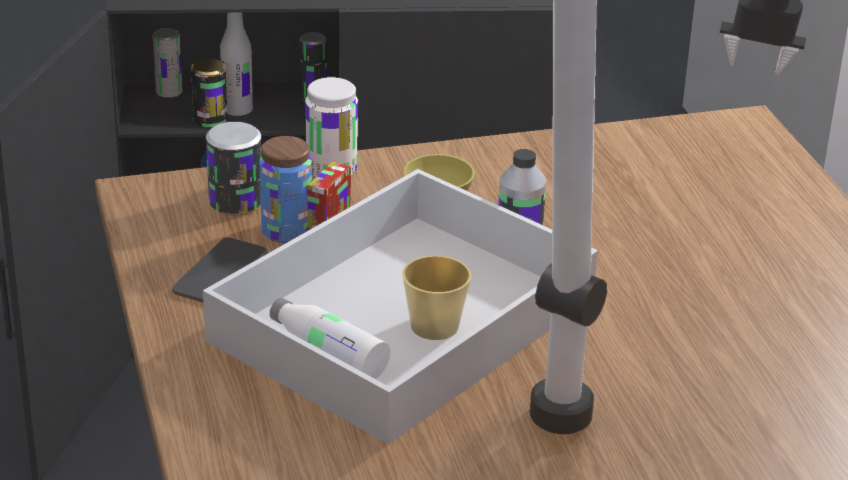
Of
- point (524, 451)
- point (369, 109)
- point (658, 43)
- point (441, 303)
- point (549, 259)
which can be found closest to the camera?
point (524, 451)

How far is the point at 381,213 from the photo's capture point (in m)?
2.397

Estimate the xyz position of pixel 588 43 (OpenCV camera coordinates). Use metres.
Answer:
(0.164, -0.196, 1.795)

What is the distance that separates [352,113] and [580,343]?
620 millimetres

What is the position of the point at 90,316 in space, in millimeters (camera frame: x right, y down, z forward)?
(-649, 149, 3502)

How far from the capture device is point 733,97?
4.439 meters

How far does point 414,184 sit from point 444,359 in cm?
41.0

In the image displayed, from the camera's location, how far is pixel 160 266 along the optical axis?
2355 mm

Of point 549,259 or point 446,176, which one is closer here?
point 549,259

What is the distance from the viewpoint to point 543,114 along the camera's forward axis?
11.495 ft

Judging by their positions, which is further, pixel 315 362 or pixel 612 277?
pixel 612 277

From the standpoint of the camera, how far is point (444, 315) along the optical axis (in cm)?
220.1

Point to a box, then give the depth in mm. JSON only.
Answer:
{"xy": [329, 194], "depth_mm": 2377}

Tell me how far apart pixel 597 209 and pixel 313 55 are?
117.8cm

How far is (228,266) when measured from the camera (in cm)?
234.4

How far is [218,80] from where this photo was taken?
11.317 ft

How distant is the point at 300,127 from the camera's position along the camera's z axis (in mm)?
3515

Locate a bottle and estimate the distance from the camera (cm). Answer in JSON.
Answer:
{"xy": [333, 336], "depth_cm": 215.1}

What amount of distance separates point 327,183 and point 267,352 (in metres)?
0.321
